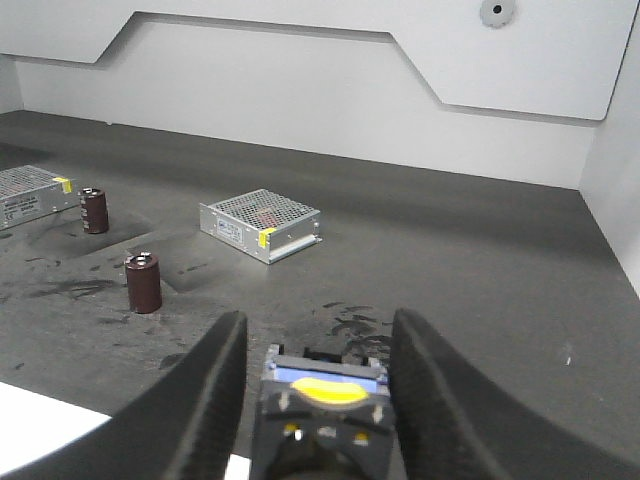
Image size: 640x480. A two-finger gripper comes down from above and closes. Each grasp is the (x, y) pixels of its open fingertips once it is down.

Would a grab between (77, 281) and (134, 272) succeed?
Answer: No

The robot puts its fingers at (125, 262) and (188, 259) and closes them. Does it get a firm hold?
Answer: No

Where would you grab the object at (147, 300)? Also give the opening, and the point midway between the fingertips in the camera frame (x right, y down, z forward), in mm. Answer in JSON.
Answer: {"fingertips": [[116, 291], [172, 284]], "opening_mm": 51, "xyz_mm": [-164, 61, 480]}

